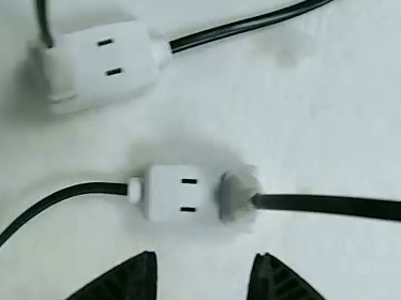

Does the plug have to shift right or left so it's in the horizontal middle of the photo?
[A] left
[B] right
B

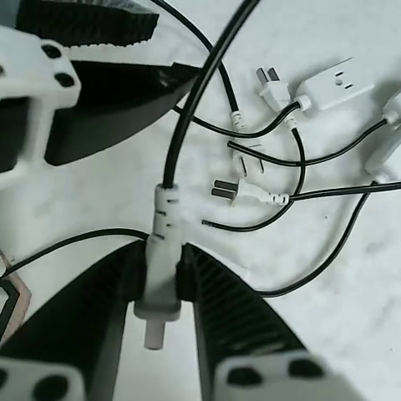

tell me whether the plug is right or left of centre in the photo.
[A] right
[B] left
A

